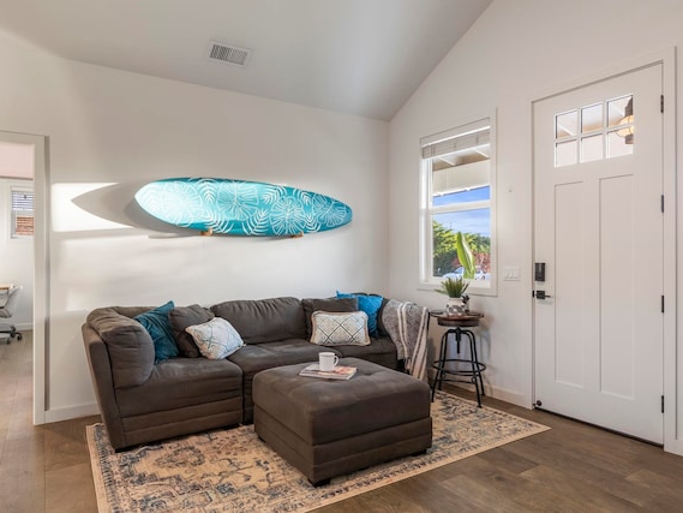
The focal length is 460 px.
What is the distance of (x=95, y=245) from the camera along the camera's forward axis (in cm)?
357

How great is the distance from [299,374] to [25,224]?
7.31 metres

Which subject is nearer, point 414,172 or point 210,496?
point 210,496

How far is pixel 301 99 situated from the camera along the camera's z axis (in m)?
4.50

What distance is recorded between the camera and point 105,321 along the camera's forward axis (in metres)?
3.00

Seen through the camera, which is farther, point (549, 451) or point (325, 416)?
point (549, 451)

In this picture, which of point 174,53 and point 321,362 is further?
point 174,53

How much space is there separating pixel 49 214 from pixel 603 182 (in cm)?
400

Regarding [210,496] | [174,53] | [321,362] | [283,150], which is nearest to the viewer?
[210,496]

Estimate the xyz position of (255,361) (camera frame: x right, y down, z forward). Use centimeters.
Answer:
(-63, 76, 334)

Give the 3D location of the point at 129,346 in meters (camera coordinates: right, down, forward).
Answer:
(-1.30, 0.55, 2.80)

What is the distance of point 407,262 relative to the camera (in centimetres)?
492

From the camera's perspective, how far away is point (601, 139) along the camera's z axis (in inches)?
126

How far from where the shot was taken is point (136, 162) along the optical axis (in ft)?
12.2

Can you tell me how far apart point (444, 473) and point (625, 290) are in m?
1.74

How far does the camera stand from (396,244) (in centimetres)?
509

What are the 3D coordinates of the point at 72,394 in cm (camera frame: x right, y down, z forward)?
(-203, 104, 346)

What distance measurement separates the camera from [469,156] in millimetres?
4342

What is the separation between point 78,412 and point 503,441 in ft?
10.1

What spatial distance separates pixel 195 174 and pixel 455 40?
270 cm

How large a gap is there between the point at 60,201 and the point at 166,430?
6.19 ft

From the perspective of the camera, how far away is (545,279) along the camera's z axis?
3549mm

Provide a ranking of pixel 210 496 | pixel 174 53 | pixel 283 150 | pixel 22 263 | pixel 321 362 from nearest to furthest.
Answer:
1. pixel 210 496
2. pixel 321 362
3. pixel 174 53
4. pixel 283 150
5. pixel 22 263
